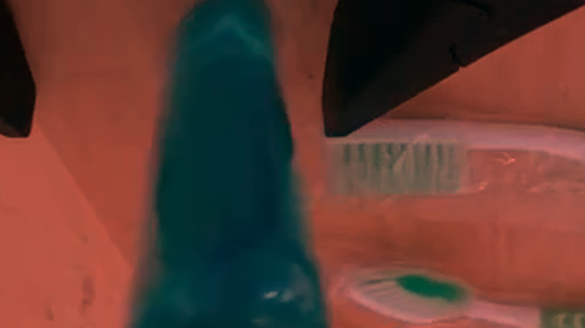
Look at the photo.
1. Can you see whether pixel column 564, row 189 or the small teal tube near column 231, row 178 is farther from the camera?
In this photo, of pixel column 564, row 189 and the small teal tube near column 231, row 178, the more distant one is pixel column 564, row 189.
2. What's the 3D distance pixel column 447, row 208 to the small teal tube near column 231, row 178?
The direct distance between pixel column 447, row 208 and the small teal tube near column 231, row 178 works out to 0.089 meters.
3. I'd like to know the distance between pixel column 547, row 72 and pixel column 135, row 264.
The 3D distance between pixel column 547, row 72 and pixel column 135, row 264 comes to 0.102 meters.
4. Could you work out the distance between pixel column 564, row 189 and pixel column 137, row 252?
A string stretched from pixel column 564, row 189 to pixel column 137, row 252 would measure 0.105 meters.
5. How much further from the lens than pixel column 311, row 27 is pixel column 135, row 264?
Behind pixel column 311, row 27, at a greater camera distance, sits pixel column 135, row 264, by 0.030 meters.
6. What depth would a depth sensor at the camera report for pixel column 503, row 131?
The distance between the lens and pixel column 503, row 131 is 0.128 meters.
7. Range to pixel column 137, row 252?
The camera depth at pixel column 137, row 252 is 0.135 meters.
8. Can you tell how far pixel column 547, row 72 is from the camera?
Measured from the camera, pixel column 547, row 72 is 0.121 meters away.
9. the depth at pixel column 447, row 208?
Pixel column 447, row 208 is at a depth of 0.142 meters.
